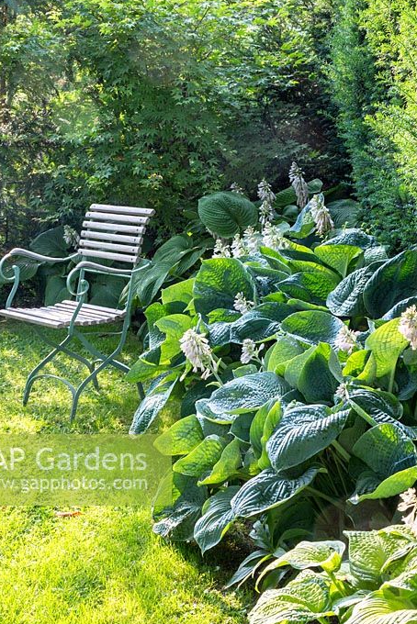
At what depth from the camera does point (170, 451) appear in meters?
2.72

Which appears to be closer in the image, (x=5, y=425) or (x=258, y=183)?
(x=5, y=425)

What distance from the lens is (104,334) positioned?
213 inches

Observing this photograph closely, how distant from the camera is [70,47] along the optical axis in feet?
17.2

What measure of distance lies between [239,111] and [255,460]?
140 inches

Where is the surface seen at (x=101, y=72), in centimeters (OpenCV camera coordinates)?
(-77, -174, 530)

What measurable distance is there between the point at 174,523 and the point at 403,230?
1.76 metres

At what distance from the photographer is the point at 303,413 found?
2154mm

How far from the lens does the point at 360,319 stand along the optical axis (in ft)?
9.52

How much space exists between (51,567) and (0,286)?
3.92 meters

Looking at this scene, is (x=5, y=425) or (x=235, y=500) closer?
(x=235, y=500)

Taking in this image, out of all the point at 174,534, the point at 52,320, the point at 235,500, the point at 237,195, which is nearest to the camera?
the point at 235,500

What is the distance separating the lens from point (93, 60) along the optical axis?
17.1 ft

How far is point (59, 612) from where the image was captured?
2252 mm

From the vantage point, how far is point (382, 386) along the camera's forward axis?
240 cm

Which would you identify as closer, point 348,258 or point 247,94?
point 348,258

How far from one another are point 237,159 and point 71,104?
5.02 ft

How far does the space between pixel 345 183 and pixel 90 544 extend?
2948mm

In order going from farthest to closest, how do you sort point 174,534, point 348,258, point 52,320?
point 52,320 > point 348,258 > point 174,534

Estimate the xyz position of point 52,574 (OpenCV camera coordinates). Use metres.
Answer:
(-0.51, 0.87, 2.45)

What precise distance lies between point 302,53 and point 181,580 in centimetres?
420

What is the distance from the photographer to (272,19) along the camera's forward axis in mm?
5114

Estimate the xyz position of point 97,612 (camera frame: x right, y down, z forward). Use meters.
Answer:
(-0.34, 0.91, 2.26)
